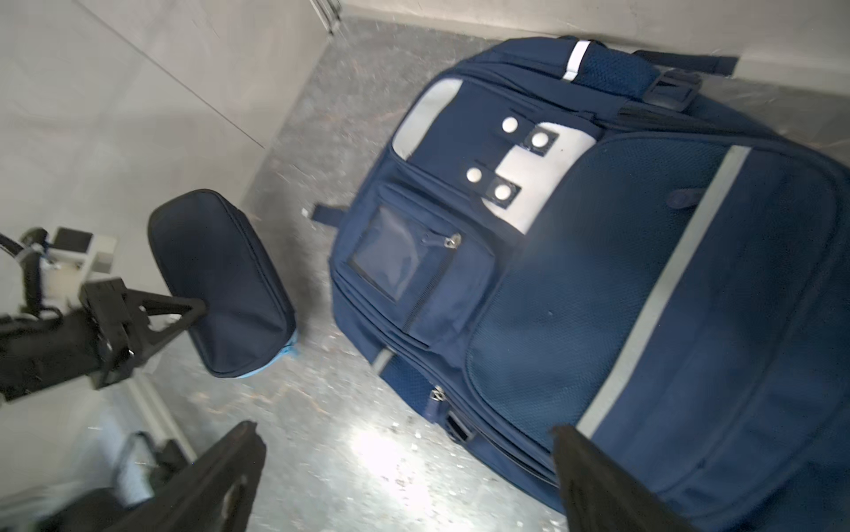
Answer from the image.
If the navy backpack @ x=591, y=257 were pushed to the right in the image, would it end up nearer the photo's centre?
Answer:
no
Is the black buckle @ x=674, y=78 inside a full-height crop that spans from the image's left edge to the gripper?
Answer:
no
